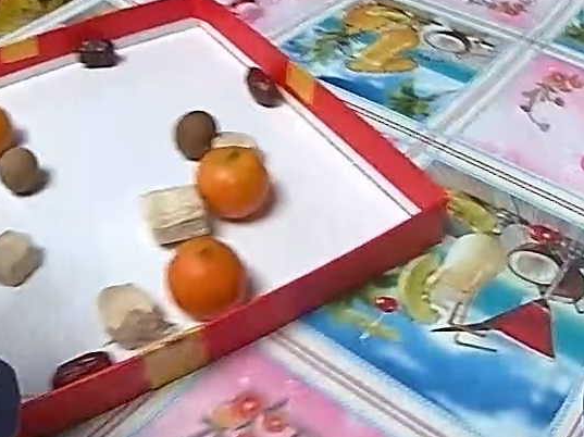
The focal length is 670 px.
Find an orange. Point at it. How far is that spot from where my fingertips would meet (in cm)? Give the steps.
Where the fingertips would meet: at (304, 354), depth ≈ 12.9 cm
Orange: at (207, 275), depth ≈ 25.7 cm
Ahead = object depth − fingertip depth = 25.7 − 12.9 = 12.8 cm
Right of the fingertips ≈ -3.7 cm
Down from the fingertips ≈ 0.4 cm
Total distance = √(ahead² + right² + down²) = √(12.8² + (-3.7)² + 0.4²) = 13.3 cm
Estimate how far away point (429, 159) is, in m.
0.352
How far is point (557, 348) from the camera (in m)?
0.259
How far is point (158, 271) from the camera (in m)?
0.291
